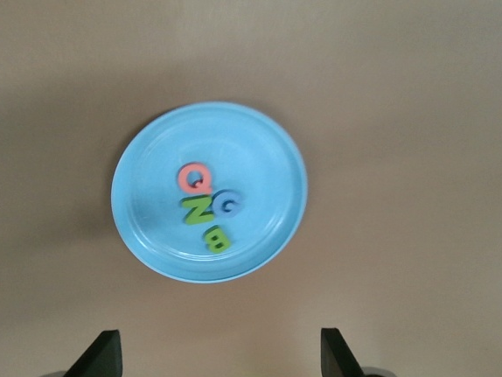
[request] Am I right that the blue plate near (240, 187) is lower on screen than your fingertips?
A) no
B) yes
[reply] A) no
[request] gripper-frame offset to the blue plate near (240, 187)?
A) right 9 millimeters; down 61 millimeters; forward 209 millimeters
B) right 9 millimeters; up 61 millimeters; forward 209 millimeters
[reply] B) right 9 millimeters; up 61 millimeters; forward 209 millimeters
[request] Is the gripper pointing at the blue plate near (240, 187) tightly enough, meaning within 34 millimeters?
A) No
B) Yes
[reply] A) No
